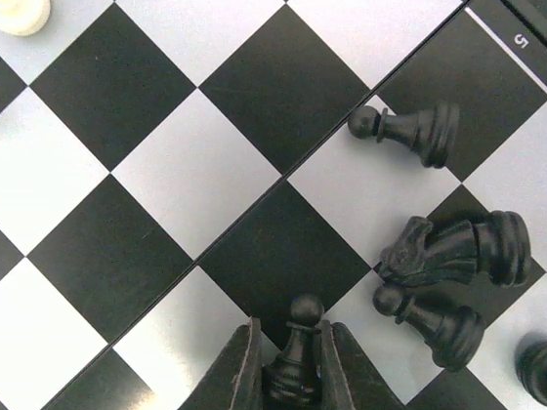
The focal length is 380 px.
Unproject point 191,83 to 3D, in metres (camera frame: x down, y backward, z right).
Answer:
(-0.031, -0.099, -0.021)

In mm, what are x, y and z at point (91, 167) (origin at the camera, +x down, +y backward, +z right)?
(-10, -99, -47)

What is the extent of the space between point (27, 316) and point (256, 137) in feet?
0.250

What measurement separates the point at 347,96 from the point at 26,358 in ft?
0.354

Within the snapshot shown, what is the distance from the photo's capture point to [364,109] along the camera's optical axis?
0.092 metres

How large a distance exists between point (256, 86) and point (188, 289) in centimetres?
5.5

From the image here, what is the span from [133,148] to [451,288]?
0.292ft

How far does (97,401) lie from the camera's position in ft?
0.324

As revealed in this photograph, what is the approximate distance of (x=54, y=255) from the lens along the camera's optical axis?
10.0cm

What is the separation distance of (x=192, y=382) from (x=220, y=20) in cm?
9.3

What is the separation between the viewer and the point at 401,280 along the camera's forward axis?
3.59 inches

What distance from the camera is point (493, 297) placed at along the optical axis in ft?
0.313

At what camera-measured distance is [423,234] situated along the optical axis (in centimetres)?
8.9

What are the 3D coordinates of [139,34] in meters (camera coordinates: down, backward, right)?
(-0.044, -0.099, -0.035)

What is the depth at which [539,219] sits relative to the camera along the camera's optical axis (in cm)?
9.5

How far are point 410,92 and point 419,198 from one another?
0.027m

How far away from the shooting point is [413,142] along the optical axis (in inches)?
3.50

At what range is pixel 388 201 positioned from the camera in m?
0.097
